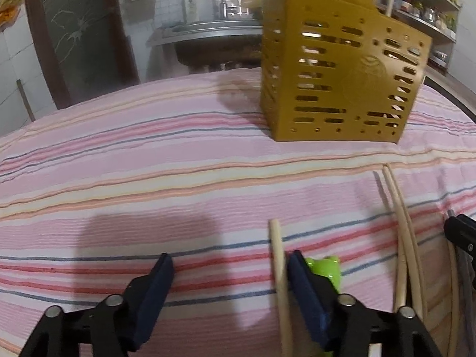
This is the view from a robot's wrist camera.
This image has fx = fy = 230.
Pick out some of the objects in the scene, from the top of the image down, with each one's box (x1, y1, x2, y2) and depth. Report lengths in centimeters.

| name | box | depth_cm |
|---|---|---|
| metal sink | [148, 19, 263, 46] | 67.4 |
| wooden chopstick | [383, 165, 427, 323] | 11.8 |

